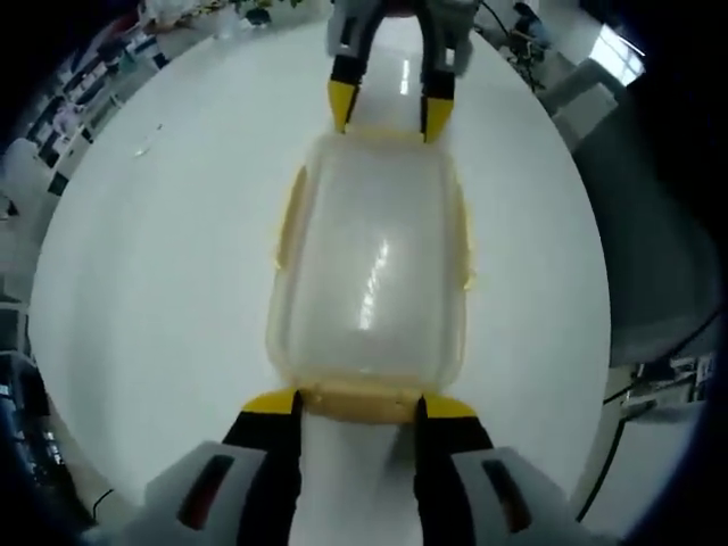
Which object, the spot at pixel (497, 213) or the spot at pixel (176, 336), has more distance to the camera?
spot at pixel (497, 213)
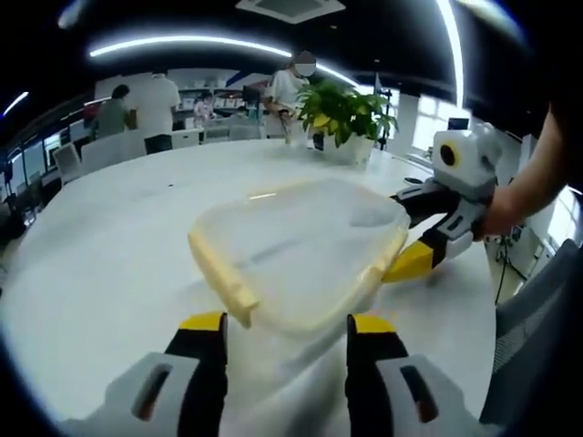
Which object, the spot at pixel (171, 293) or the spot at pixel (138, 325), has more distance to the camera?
spot at pixel (171, 293)
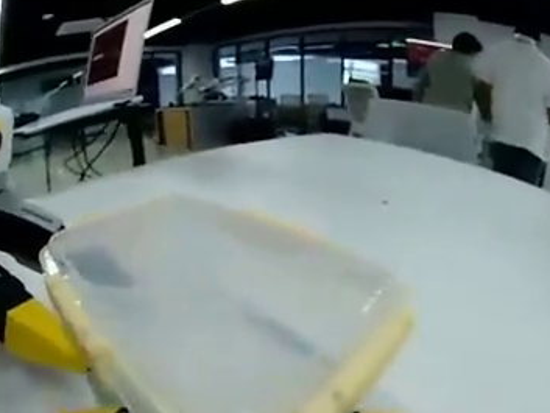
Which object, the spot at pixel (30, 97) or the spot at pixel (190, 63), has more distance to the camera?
spot at pixel (190, 63)
